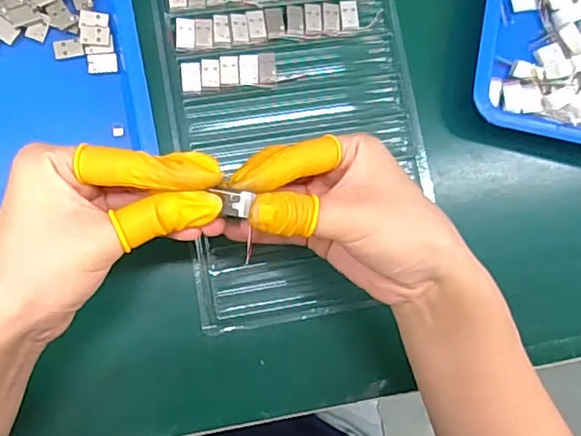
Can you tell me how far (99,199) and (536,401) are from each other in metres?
0.25

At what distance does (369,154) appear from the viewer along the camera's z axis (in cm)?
28.7

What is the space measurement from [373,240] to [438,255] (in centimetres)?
3.1

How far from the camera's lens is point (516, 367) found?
0.993 feet

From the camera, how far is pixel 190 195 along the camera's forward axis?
0.809ft

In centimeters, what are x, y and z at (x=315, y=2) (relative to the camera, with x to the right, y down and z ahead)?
(1.6, -14.5, 37.9)

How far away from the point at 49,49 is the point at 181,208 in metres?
0.18

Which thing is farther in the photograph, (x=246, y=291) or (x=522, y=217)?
(x=522, y=217)

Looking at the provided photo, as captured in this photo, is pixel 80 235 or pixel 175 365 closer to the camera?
pixel 80 235

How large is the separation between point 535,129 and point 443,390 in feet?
0.61

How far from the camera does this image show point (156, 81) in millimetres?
364

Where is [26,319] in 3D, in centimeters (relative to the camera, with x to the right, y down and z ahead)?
(-11.2, 4.3, 23.2)

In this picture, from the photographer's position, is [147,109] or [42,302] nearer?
[42,302]

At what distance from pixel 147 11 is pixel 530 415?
13.00 inches

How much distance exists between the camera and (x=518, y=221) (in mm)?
405

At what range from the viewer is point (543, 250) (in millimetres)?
405

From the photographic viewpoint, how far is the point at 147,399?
13.66 inches

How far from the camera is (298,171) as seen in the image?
271mm

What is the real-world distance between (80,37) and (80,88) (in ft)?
0.10

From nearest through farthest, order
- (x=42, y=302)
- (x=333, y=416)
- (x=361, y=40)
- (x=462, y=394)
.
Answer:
(x=42, y=302), (x=462, y=394), (x=361, y=40), (x=333, y=416)

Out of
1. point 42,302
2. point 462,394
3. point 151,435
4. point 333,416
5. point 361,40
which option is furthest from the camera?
point 333,416

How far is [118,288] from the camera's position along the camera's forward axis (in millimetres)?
351

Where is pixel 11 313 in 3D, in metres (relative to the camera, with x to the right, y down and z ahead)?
(-0.116, 0.040, 0.227)
